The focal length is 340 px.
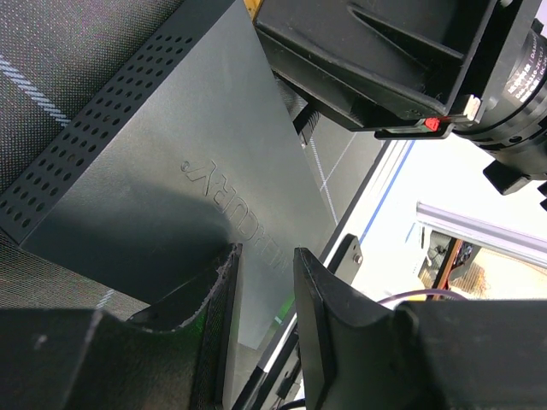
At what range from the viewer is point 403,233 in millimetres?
584

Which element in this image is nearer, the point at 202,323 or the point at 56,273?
the point at 202,323

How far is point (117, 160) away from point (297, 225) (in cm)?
12.1

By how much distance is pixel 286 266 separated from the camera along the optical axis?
0.20 meters

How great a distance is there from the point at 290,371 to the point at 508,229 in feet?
1.47

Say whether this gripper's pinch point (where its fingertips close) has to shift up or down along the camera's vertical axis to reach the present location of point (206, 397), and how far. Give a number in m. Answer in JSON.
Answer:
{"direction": "down", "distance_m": 0.023}

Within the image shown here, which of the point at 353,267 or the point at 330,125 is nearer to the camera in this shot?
the point at 330,125

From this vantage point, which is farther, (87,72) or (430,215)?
(430,215)

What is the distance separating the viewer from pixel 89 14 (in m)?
0.10

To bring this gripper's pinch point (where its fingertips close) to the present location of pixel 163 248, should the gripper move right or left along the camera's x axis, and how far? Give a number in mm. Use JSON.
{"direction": "left", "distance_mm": 35}

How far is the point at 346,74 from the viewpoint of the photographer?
129mm

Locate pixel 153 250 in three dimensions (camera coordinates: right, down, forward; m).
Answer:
(-0.041, 0.015, 0.113)

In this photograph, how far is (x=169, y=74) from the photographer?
9.8cm

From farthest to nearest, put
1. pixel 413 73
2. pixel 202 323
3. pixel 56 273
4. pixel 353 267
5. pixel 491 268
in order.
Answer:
pixel 491 268
pixel 353 267
pixel 413 73
pixel 56 273
pixel 202 323

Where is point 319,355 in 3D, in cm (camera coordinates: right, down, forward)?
(1.0, 3.2, 7.2)

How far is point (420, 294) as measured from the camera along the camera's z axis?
19.38 inches

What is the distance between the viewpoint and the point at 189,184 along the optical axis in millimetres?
117

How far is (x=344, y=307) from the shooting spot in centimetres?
7.6

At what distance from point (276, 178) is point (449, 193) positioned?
492mm

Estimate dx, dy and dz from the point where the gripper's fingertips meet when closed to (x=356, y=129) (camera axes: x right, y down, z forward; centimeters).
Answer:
(4.9, -6.1, 3.5)

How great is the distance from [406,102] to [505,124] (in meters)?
0.07

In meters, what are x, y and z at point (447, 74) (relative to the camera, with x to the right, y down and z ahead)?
(0.068, -0.052, 0.131)

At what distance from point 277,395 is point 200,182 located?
266 mm

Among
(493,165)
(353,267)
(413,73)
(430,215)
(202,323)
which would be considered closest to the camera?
(202,323)

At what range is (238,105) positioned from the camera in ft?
0.41

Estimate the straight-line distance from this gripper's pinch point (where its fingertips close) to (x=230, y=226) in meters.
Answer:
0.02

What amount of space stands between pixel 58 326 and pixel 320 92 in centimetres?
15.1
